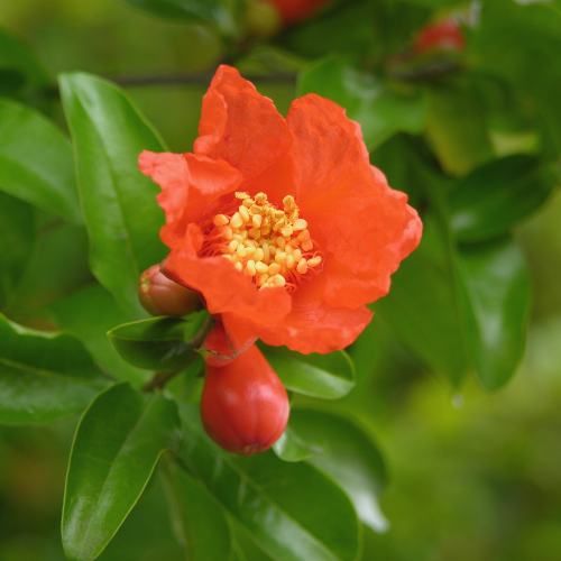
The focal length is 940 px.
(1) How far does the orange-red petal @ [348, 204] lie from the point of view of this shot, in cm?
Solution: 18.8 cm.
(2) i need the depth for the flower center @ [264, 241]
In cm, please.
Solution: 19.4 cm.
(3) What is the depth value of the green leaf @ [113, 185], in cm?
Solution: 20.8 cm.
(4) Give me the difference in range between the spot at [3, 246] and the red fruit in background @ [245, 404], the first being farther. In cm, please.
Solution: 6.0 cm.
